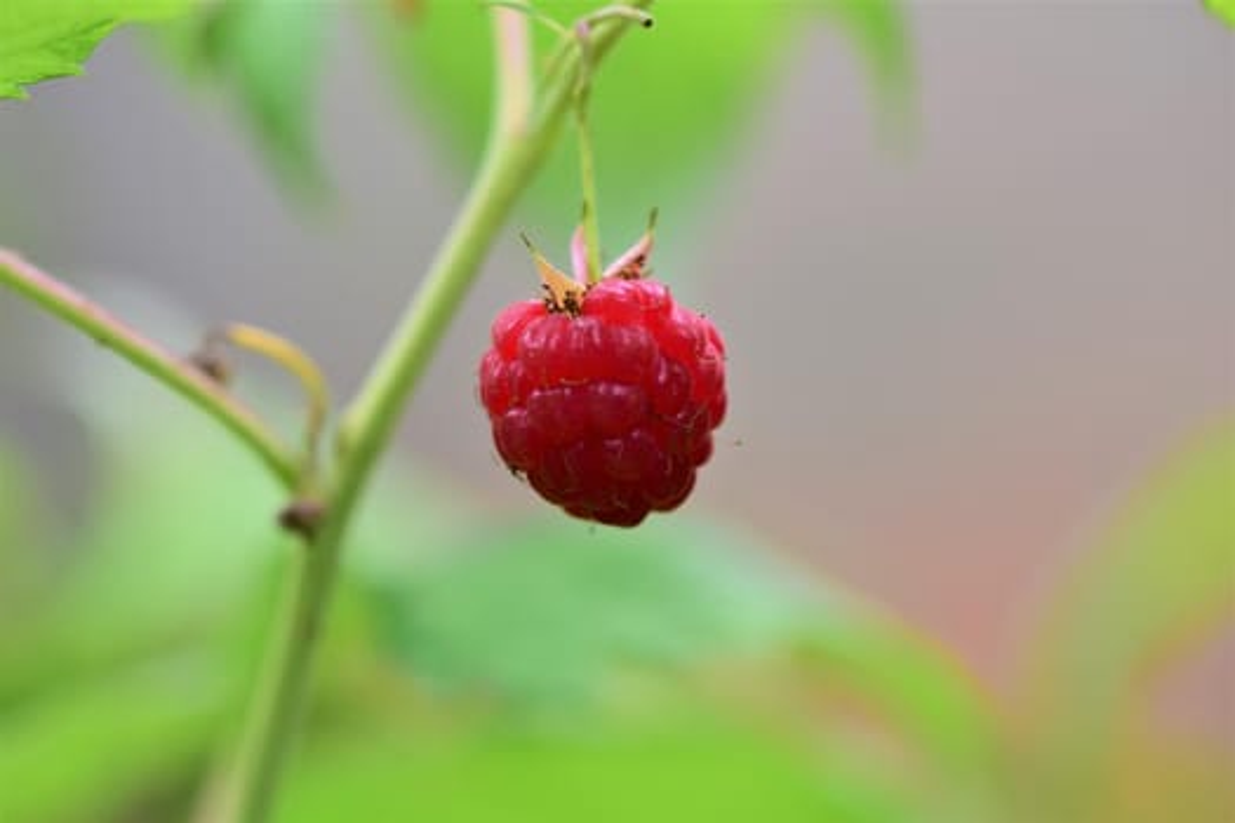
Query: Can you estimate how wide the ripe red raspberry @ (605, 393) actually is?
Result: 0.6 in, roughly.
Query: How far from the camera would you say the ripe red raspberry @ (605, 393) is?
Result: It's 7.2 in away.
